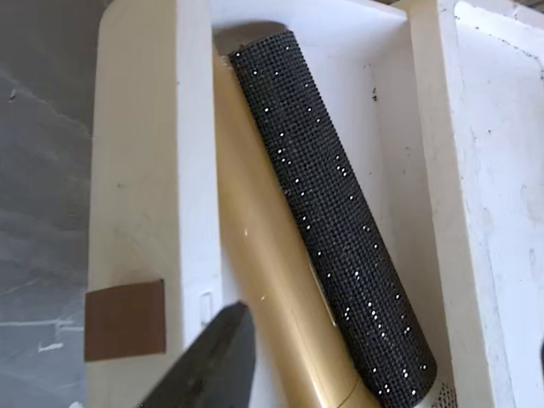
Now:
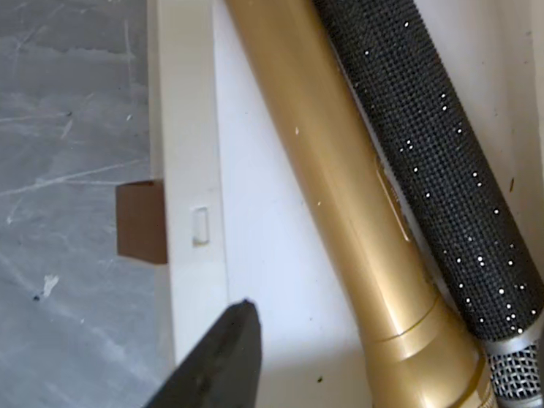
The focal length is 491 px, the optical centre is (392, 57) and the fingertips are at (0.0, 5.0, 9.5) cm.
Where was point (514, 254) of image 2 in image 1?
[411, 331]
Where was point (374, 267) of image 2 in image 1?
[305, 353]
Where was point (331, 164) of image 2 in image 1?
[273, 261]
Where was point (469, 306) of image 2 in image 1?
[379, 382]
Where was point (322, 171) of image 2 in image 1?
[265, 268]
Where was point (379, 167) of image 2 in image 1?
[307, 261]
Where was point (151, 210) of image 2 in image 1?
[141, 306]
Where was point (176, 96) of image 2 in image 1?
[187, 194]
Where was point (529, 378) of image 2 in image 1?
out of view
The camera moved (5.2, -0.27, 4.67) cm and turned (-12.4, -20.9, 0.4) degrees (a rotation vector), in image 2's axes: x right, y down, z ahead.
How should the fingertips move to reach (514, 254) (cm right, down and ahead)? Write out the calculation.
In image 1: (411, 331)
Lens distortion: small
With the camera's turn undone = (411, 331) rotated by (12.4, 20.9, -0.4) degrees = (593, 219)
Disparity in x = 593 − 514 = 79 px
Pixels from centre = 593 − 392 = 201 px
Depth = (focal length × move right − pixels from centre × move ahead) ÷ disparity = (491 × 5.2 − 201 × 4.67) ÷ 79 = (2553.2 − 938.67) ÷ 79 = 1614.53 ÷ 79 = 20.4 cm
Right of the camera ≈ 5.1 cm
Down from the camera ≈ 7.7 cm
From the fingertips = (right, down, depth) − fingertips = (5.1, 7.7, 20.4) − (0.0, 5.0, 9.5) = (5.1, 2.7, 10.9) cm
Between the fingers? no
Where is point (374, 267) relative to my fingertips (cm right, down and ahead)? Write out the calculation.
In image 1: (305, 353)
Lens distortion: small
With the camera's turn undone = (305, 353) rotated by (12.4, 20.9, -0.4) degrees = (488, 223)
Disparity in x = 488 − 374 = 114 px
Pixels from centre = 488 − 392 = 96 px
Depth = (focal length × move right − pixels from centre × move ahead) ÷ disparity = (491 × 5.2 − 96 × 4.67) ÷ 114 = (2553.2 − 448.32) ÷ 114 = 2104.88 ÷ 114 = 18.5 cm
Right of the camera ≈ -0.7 cm
Down from the camera ≈ 7.4 cm
From the fingertips = (right, down, depth) − fingertips = (-0.7, 7.4, 18.5) − (0.0, 5.0, 9.5) = (-0.7, 2.4, 9.0) cm
Between the fingers? no
